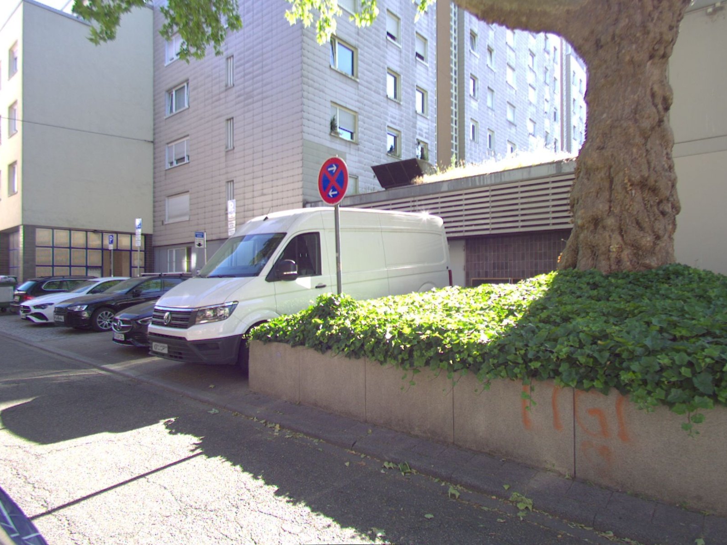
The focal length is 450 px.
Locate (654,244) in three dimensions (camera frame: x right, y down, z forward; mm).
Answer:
(3950, -377, 6230)

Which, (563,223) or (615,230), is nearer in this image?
(615,230)

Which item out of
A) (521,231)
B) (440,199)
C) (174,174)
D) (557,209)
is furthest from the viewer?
(174,174)

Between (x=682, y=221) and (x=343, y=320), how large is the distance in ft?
16.8

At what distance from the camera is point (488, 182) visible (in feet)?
41.3

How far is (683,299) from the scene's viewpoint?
13.7ft

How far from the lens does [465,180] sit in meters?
13.0

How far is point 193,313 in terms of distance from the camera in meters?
6.07

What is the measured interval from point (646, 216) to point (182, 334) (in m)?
6.51

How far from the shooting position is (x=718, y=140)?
373 inches

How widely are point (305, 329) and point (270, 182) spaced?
14106 mm

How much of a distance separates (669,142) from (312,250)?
5.29 meters

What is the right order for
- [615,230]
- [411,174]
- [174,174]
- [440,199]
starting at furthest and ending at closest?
[174,174]
[411,174]
[440,199]
[615,230]

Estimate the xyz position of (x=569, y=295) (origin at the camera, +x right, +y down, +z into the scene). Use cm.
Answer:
(246, 27, 548)

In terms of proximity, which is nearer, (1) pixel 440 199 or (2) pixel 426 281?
(2) pixel 426 281

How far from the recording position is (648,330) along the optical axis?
11.6 feet

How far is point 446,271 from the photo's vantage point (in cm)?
1054

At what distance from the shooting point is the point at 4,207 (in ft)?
72.2

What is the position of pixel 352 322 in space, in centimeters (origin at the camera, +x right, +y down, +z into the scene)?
(-12, 53, 495)

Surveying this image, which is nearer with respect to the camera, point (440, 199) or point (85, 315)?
point (85, 315)

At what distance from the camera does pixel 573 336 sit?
372cm

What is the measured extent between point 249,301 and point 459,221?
30.1 ft

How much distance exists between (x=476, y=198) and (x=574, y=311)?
351 inches
